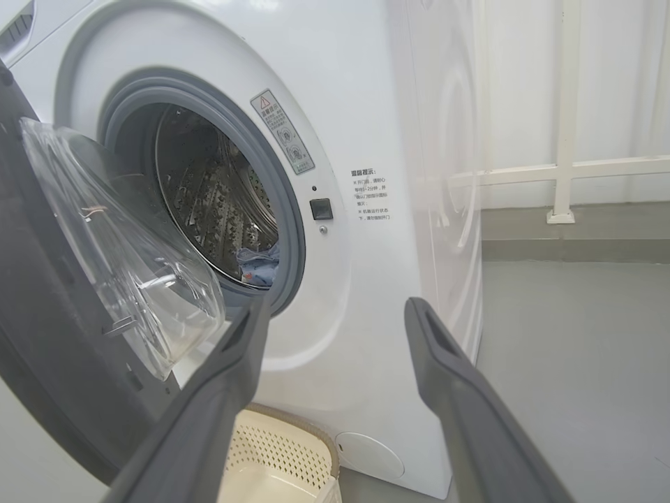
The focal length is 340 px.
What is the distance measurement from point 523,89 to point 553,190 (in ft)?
1.14

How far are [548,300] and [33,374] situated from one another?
1038 mm

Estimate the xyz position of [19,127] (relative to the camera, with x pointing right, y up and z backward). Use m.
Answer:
(-0.207, 0.082, -0.217)

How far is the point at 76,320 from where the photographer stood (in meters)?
0.19

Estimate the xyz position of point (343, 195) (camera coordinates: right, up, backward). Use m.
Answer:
(0.006, 0.052, -0.320)

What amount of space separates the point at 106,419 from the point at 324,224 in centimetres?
25.2

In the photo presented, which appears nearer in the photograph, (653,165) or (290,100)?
(290,100)

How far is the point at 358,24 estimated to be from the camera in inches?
10.07

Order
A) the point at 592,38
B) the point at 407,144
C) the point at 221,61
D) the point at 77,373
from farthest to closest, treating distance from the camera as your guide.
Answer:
1. the point at 592,38
2. the point at 221,61
3. the point at 407,144
4. the point at 77,373

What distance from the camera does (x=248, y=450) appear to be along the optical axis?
0.62 metres

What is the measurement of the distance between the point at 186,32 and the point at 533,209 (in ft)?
4.29

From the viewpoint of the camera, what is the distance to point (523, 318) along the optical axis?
863 millimetres

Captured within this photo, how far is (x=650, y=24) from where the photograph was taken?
37.97 inches

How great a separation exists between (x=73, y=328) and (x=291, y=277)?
25.3cm

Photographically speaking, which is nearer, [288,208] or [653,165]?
[288,208]

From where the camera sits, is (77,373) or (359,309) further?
(359,309)

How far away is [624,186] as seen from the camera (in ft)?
3.81

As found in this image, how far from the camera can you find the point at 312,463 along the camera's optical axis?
53.0cm

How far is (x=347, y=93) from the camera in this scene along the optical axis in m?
0.28

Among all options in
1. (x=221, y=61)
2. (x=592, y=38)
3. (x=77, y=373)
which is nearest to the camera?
(x=77, y=373)

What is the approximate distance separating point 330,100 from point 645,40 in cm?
121.7

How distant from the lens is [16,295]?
0.544 ft

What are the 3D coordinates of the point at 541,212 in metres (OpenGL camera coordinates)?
(0.742, 0.140, -1.267)
